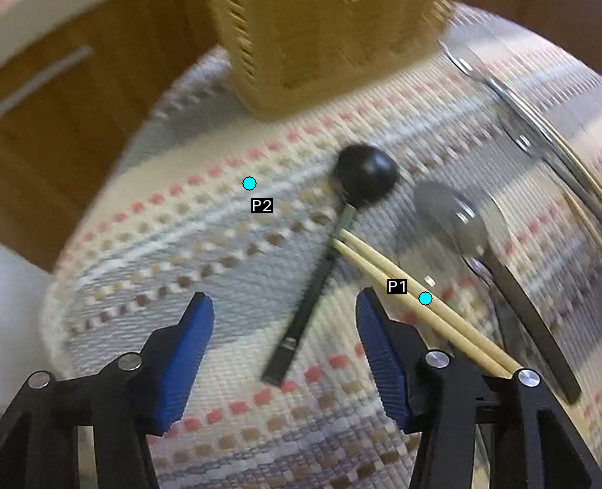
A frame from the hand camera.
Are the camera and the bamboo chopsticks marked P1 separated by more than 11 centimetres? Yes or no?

Yes.

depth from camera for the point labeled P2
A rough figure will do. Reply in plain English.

Its depth is about 18 centimetres.

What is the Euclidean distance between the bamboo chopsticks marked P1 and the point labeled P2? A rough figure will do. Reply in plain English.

The distance is about 11 centimetres.

